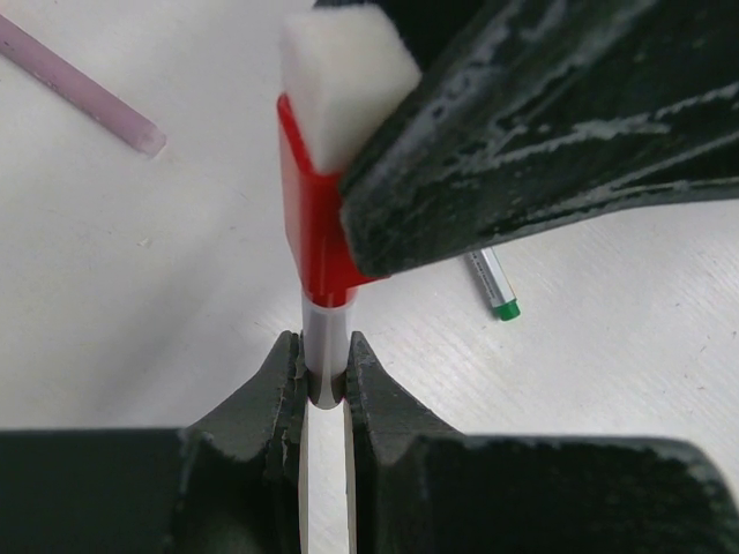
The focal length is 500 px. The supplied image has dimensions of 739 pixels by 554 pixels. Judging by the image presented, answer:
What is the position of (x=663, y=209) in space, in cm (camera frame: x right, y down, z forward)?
(14.6, -3.3, 25.8)

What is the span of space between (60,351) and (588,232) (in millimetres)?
233

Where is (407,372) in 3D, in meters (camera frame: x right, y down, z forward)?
(0.015, 0.040, 0.213)

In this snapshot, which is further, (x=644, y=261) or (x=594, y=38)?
(x=644, y=261)

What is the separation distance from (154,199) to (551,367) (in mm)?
186

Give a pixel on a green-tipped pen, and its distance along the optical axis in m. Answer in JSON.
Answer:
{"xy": [494, 286], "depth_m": 0.219}

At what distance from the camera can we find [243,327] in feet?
0.64

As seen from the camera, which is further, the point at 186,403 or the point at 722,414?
the point at 722,414

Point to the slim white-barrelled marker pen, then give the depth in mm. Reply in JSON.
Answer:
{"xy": [323, 326], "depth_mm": 92}

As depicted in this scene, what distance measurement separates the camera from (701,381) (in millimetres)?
253

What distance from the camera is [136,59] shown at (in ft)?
0.64

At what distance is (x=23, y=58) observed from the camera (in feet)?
0.59

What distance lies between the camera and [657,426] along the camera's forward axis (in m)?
0.24

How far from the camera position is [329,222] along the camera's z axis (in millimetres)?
61

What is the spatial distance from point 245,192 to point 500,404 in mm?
142

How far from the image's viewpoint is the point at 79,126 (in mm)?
187

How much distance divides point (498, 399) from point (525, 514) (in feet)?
0.66

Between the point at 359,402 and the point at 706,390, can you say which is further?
the point at 706,390

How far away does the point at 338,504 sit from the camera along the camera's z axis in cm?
19.9

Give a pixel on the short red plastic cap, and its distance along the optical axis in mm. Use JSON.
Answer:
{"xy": [315, 226], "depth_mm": 61}
